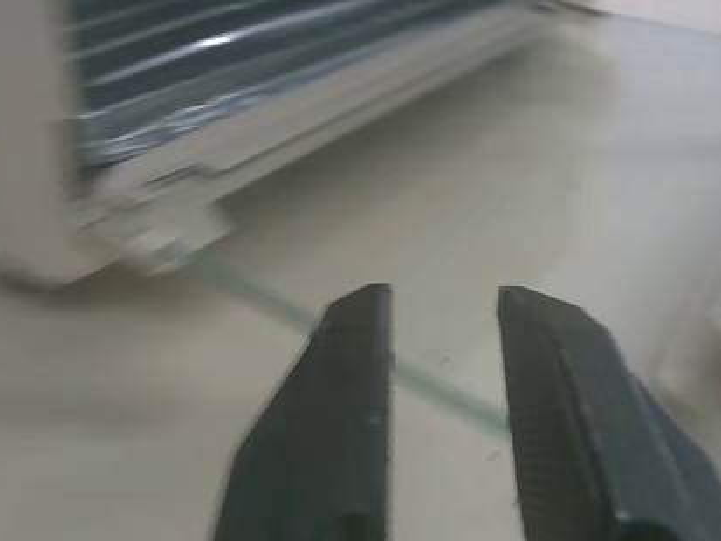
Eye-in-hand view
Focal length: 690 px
- what depth is the surface at (x=337, y=21) at
A: 1.208 meters B: 0.554 meters C: 0.254 meters D: 2.636 meters
- C
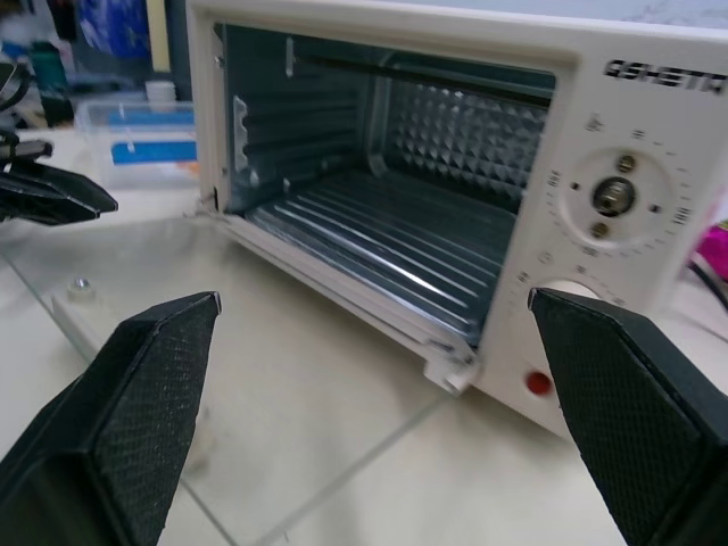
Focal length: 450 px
- what depth is the surface at (x=197, y=250) at
A: 0.774 meters B: 0.395 meters
- B
